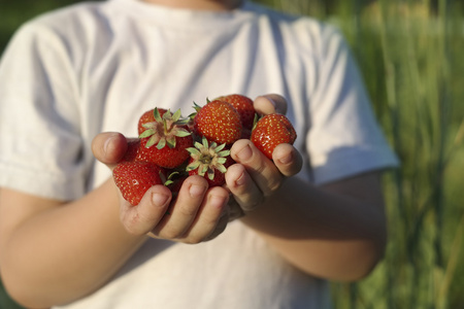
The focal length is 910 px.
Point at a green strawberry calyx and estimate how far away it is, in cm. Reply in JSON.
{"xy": [165, 129], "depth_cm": 63.4}
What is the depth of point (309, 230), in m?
0.770
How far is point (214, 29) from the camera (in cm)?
85.1
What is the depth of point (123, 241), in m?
0.712
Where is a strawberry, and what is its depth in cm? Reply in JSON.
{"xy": [165, 139], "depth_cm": 62.7}
